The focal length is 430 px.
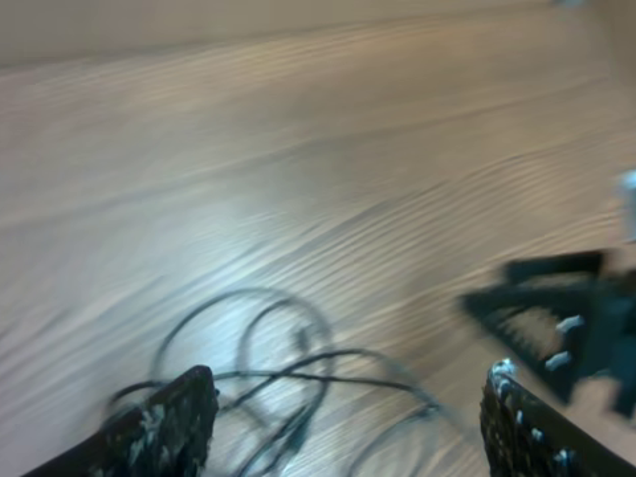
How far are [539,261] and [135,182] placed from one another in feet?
1.276

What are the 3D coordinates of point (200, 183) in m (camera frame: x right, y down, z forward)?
(-0.125, -0.059, 0.477)

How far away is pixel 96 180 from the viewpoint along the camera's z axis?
449 millimetres

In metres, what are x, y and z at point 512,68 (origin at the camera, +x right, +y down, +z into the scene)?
(0.317, -0.278, 0.675)

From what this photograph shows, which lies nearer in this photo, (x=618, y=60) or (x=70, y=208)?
(x=70, y=208)

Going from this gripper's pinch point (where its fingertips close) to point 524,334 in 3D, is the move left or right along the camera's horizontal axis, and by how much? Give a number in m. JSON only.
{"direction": "right", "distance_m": 0.108}

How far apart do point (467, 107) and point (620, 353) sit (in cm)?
49.1

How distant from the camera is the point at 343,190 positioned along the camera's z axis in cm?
52.1

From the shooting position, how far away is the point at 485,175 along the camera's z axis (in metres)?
0.591

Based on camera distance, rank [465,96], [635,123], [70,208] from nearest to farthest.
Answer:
[70,208] < [465,96] < [635,123]

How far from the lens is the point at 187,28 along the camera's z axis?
50.1 centimetres

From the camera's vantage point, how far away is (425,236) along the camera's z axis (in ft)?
1.749

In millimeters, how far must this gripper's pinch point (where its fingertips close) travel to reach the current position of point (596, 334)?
165

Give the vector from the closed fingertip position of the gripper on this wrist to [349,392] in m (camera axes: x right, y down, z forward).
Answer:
(0.026, 0.128, 0.355)

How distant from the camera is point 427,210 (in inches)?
21.51

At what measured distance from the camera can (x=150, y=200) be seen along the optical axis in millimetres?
457

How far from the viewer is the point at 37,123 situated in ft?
1.477

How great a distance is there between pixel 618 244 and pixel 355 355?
46.8cm

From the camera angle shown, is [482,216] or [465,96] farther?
[465,96]

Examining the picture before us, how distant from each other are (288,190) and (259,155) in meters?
0.052

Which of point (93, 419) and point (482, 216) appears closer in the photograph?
point (93, 419)

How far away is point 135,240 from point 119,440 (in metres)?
0.407

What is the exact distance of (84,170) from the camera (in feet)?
1.472

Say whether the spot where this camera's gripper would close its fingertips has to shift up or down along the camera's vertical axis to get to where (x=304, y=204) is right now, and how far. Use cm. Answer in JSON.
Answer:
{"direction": "up", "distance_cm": 7.3}

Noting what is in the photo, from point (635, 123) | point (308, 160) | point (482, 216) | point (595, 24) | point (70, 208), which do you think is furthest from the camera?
point (595, 24)

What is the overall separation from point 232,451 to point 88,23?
441 millimetres

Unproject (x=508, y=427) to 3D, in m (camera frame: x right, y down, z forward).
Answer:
(0.036, 0.036, 0.079)
